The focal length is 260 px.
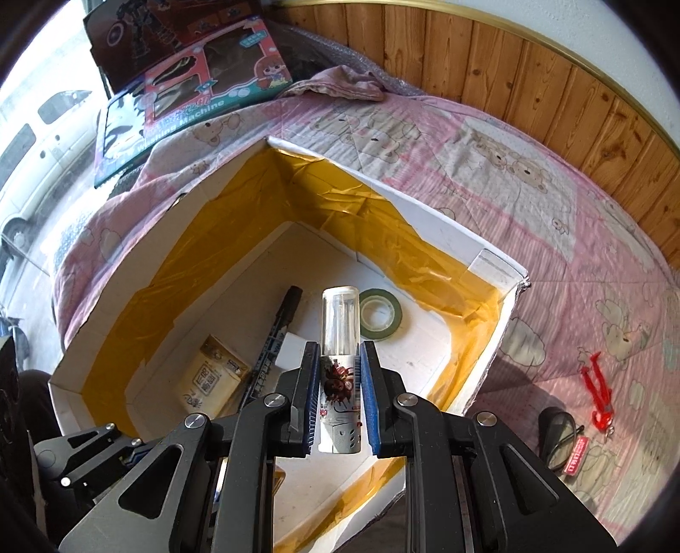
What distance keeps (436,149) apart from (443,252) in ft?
0.911

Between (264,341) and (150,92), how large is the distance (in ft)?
2.087

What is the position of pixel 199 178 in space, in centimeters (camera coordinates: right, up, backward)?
(-22.7, 17.0, -36.8)

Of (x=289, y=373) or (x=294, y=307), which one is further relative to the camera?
(x=294, y=307)

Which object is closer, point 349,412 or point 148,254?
point 349,412

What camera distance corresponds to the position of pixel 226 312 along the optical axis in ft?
0.841

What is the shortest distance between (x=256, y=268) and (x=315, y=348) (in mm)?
185

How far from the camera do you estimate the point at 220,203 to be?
0.202m

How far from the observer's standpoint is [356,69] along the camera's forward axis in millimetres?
437

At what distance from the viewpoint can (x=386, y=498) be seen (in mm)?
83

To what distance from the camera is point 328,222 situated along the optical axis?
0.241m

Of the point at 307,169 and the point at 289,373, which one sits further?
the point at 307,169

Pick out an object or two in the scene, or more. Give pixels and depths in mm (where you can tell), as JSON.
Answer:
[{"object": "red clip", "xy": [603, 418]}, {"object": "clear cap", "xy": [340, 340]}, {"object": "red tag", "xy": [575, 455]}, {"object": "pink quilt", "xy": [488, 169], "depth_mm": 324}, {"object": "box", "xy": [386, 220], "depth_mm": 180}]

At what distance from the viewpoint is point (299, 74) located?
0.455 m

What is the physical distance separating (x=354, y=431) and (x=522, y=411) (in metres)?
0.199

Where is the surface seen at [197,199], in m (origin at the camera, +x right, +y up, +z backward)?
(-0.111, 0.066, -0.181)

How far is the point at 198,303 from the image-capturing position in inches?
9.60

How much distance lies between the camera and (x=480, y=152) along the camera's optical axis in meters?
0.343
